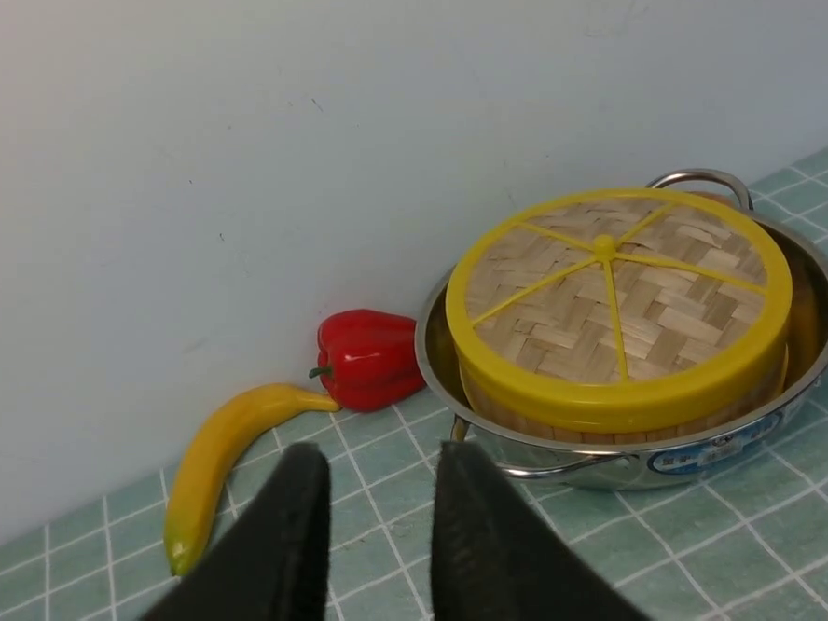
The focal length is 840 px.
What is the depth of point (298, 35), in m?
0.556
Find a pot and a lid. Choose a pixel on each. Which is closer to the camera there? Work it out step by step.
Pot: pixel (672, 461), depth ~ 48.0 cm
Lid: pixel (618, 296), depth ~ 52.8 cm
Comparison: 48.0 < 52.8
Answer: pot
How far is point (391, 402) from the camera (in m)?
0.648
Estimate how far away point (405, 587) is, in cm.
51.6
